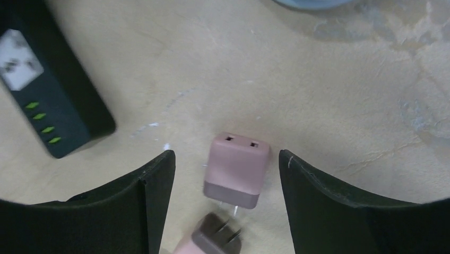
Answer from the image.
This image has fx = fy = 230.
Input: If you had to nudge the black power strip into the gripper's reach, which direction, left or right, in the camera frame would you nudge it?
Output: right
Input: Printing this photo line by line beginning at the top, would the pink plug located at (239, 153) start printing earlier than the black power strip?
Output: no
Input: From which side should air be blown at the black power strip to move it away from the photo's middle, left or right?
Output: right
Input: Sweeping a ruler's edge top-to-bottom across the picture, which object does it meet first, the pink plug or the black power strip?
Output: the black power strip
